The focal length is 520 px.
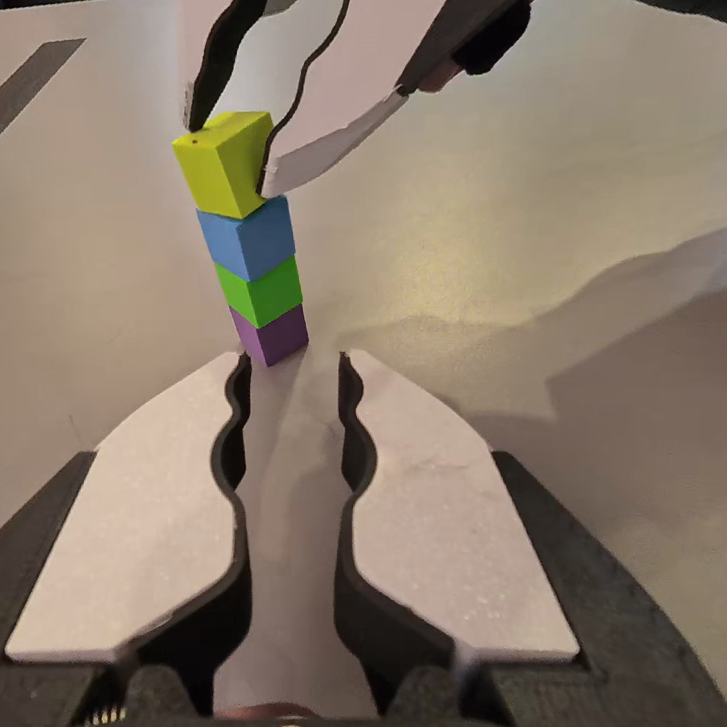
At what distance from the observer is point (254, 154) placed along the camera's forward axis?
17.3cm

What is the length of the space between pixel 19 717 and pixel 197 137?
16.5cm

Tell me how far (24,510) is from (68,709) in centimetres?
3.4

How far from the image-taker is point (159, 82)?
44.7cm

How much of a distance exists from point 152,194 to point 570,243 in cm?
25.6

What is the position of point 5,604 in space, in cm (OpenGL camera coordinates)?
(-4.6, -3.1, -5.9)

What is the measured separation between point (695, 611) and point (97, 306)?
28.9cm

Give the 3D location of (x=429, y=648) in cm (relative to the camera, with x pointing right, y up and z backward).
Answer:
(0.8, -3.5, -6.3)

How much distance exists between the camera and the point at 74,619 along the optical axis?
59 millimetres

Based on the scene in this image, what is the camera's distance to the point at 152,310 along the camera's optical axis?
26.7 centimetres

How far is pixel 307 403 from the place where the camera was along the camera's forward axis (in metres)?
0.227

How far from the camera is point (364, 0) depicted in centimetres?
14.1

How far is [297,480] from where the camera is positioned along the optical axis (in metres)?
0.203

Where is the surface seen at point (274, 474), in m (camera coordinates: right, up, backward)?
(-0.038, -0.045, -0.205)

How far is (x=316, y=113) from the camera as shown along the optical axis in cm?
15.5

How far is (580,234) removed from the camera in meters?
0.297
